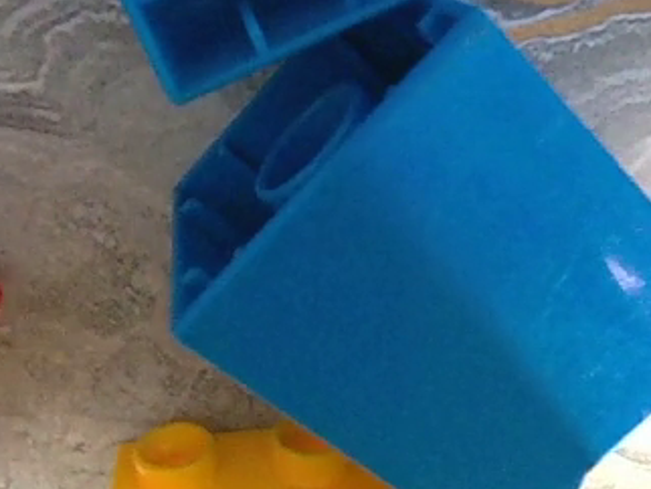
Prompt: What length does the blue brick at 421,261 have? Measure in cm. Roughly is fine.
Response: approximately 5 cm

Prompt: The blue brick at 421,261 — how wide is it in reality? Measure in cm. Roughly is fine.
Response: approximately 3 cm

Prompt: Camera-to-blue brick at 421,261 range? Measure in cm. Roughly is fine.
Response: approximately 6 cm

